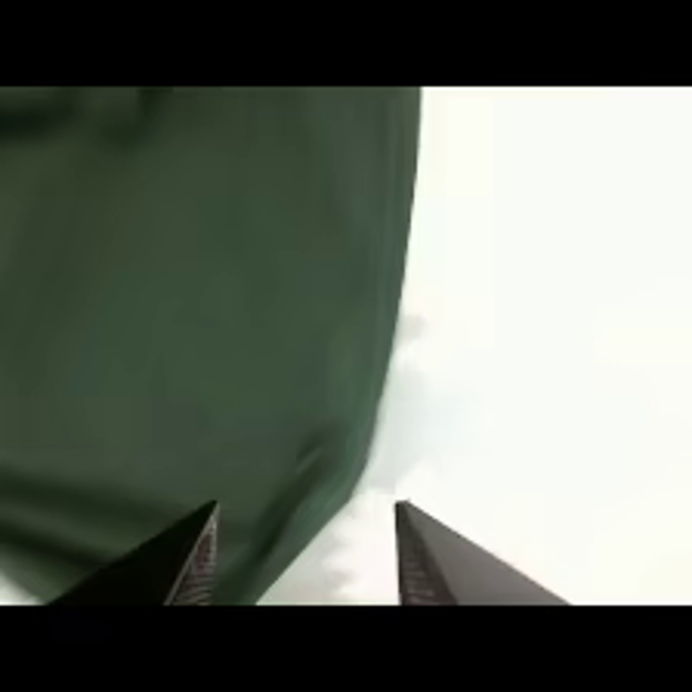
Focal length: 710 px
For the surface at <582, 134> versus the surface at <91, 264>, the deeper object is the surface at <91, 264>.
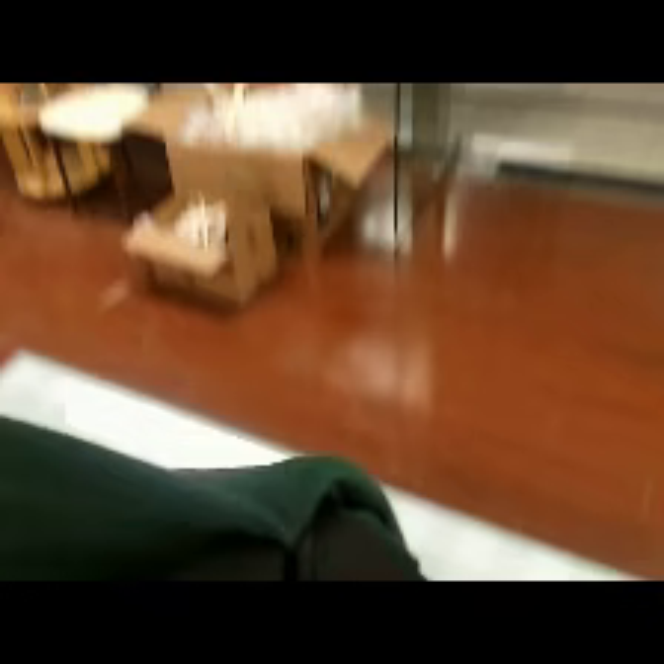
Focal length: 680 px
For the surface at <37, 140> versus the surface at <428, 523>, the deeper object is the surface at <37, 140>.
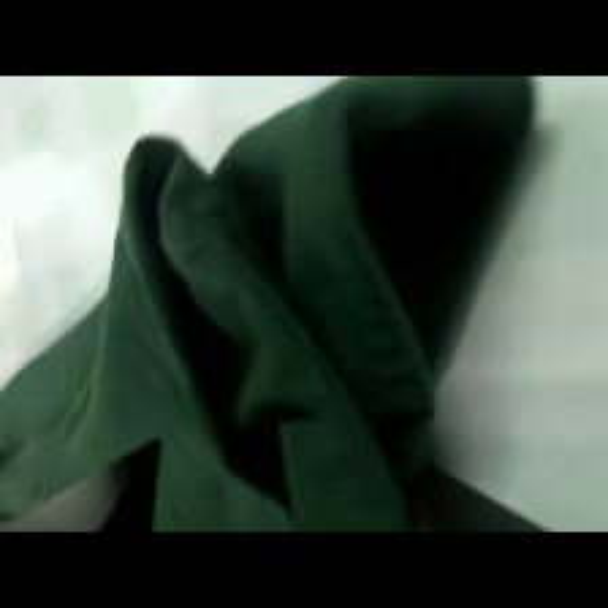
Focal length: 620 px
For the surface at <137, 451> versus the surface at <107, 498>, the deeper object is the surface at <137, 451>.
